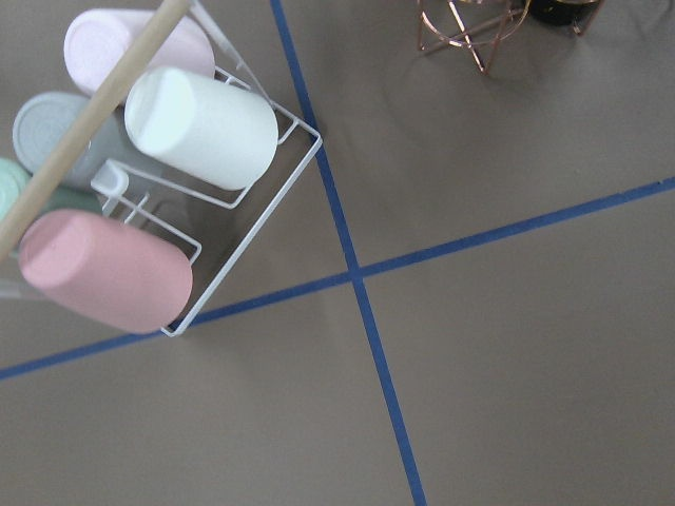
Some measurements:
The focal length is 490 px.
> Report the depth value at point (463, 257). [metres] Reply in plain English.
From the lens, point (463, 257) is about 0.422 m away.
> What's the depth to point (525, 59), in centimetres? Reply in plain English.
From the viewpoint of this photo, point (525, 59) is 42.5 cm away.
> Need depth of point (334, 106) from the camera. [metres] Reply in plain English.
From the lens, point (334, 106) is about 0.436 m away.
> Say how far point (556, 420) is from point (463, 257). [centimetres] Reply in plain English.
A straight line from point (556, 420) to point (463, 257) would be 15.6 cm long.
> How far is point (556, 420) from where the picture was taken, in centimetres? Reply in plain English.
From where the picture was taken, point (556, 420) is about 41.1 cm away.
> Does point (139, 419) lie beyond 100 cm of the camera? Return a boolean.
False
